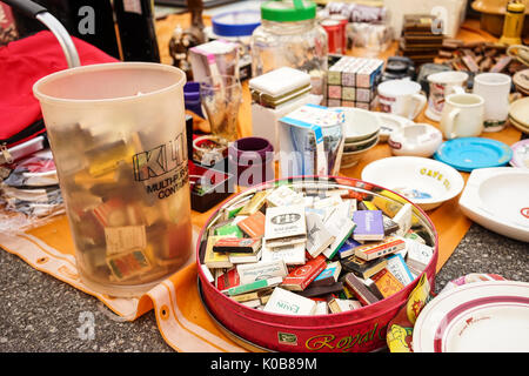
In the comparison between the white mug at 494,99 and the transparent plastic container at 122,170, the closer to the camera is the transparent plastic container.
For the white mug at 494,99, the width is 57 mm.
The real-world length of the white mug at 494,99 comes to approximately 95 mm.
